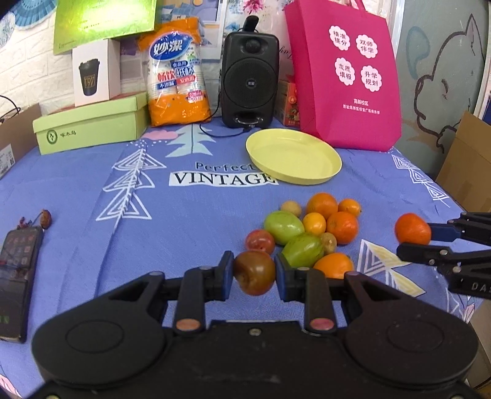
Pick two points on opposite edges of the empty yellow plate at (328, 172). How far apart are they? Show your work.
Real size ~ 18.3 cm
Opposite edges: (246, 141), (338, 172)
Size in pixels = sqrt((338 - 246)**2 + (172 - 141)**2) = 97 px
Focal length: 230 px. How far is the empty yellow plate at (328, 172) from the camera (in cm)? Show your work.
Distance from the camera = focal length * real size / size in pixels = 230 * 18.3 / 97 = 43.4 cm
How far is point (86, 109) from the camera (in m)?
0.358
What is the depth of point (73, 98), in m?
0.443
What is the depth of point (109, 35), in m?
0.327
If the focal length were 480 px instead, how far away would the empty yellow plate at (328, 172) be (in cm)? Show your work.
Distance from the camera = focal length * real size / size in pixels = 480 * 18.3 / 97 = 90.6 cm
